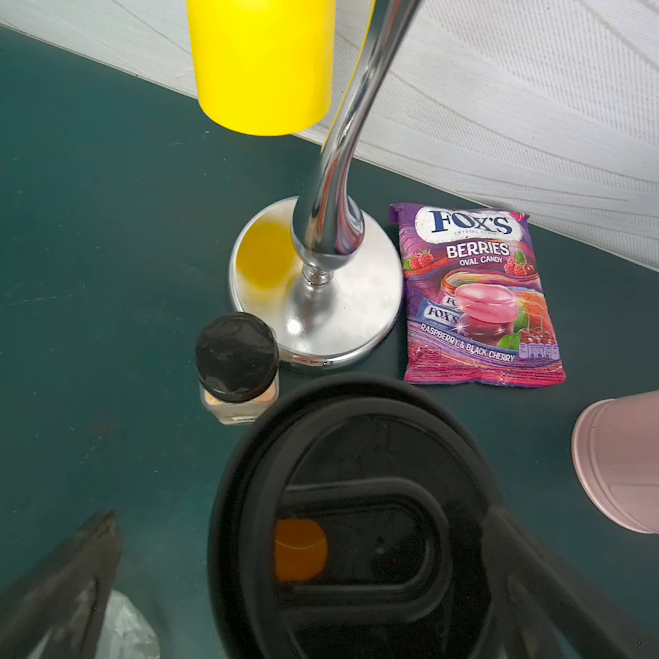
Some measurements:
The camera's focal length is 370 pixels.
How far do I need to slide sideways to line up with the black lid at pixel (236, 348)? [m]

left 0.031

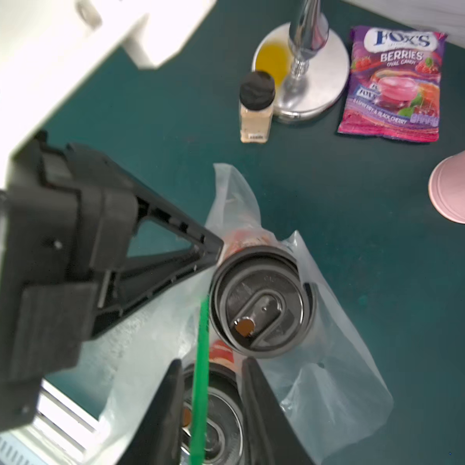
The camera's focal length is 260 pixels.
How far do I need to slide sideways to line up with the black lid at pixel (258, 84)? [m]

right 0.060

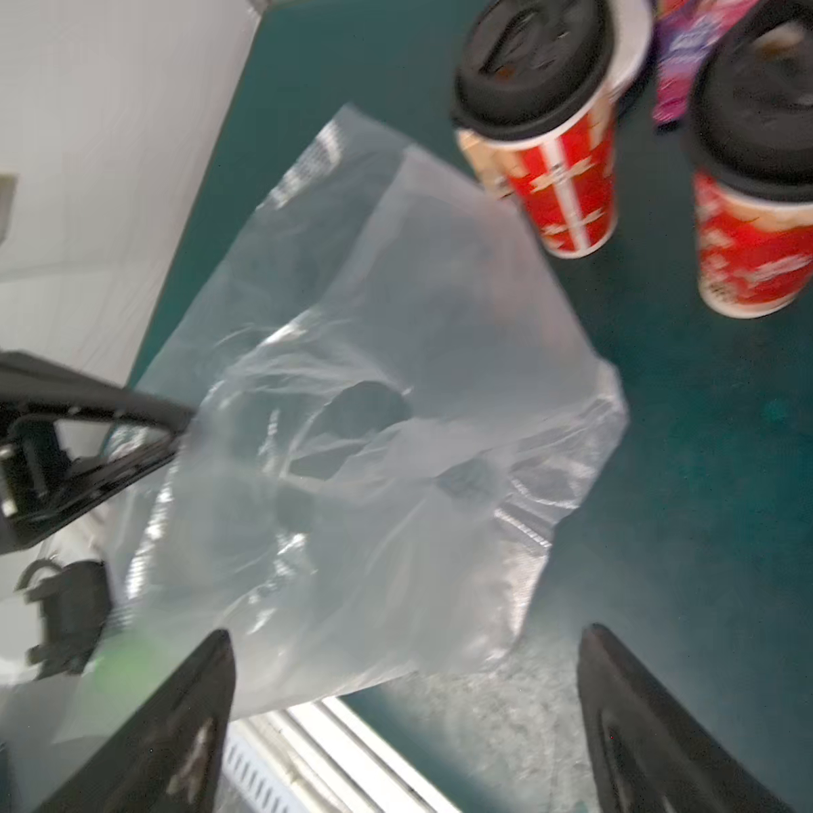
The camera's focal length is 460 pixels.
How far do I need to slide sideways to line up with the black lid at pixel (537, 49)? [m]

right 0.070

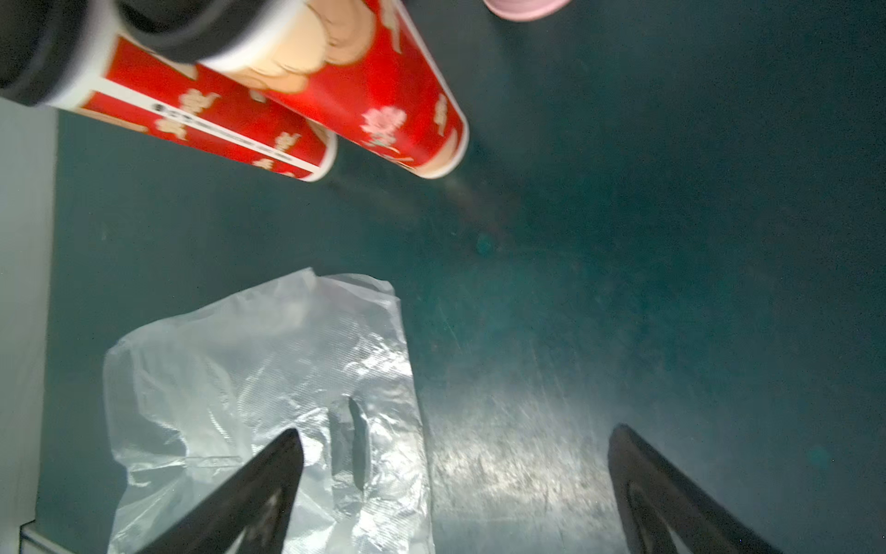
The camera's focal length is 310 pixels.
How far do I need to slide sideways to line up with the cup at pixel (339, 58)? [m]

left 0.046

